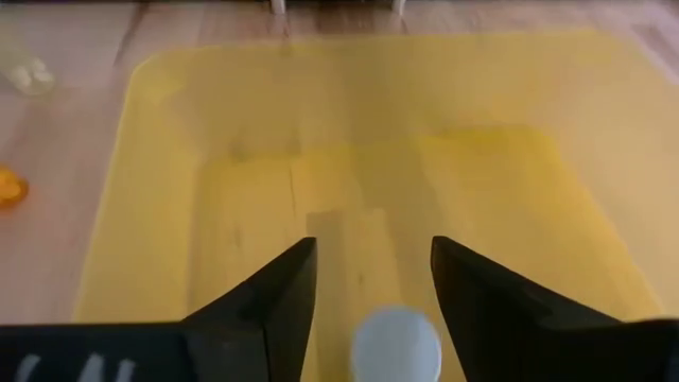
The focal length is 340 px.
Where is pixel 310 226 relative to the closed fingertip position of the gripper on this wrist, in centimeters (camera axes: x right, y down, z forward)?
(-3.0, 0.1, 7.4)

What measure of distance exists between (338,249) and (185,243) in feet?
0.251

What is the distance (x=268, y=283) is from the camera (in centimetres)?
7.3

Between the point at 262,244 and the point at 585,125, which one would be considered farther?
the point at 585,125

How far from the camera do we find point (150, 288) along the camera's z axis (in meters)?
0.133

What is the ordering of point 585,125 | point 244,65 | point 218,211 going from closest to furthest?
point 244,65, point 218,211, point 585,125

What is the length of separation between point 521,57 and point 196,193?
0.641 feet

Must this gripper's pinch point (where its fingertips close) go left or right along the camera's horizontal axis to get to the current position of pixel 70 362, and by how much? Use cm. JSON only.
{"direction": "left", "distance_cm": 4.0}

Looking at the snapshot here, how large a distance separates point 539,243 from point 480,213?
3.5 cm

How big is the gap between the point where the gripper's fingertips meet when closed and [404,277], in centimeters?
7.0

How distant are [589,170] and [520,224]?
0.059 metres

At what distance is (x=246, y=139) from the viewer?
19.9 centimetres

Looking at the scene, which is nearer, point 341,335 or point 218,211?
point 341,335

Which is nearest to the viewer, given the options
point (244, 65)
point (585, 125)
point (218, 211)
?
point (244, 65)

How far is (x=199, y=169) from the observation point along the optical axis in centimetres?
19.5

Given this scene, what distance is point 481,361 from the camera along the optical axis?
75 mm

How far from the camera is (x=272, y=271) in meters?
0.079

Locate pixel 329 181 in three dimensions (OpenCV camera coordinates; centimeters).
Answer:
(-1.0, -0.5, 19.9)

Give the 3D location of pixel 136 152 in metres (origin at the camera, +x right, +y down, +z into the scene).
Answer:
(-0.085, -0.015, 0.138)

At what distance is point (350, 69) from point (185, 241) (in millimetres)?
121

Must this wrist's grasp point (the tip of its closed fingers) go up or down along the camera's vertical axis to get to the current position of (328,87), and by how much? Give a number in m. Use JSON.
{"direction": "up", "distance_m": 0.073}

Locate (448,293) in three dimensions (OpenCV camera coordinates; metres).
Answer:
(0.027, 0.027, 0.091)

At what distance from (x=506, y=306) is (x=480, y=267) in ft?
0.054

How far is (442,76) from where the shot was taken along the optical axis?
0.193 m

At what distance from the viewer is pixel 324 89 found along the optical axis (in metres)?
0.184

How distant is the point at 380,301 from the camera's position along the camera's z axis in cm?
16.4
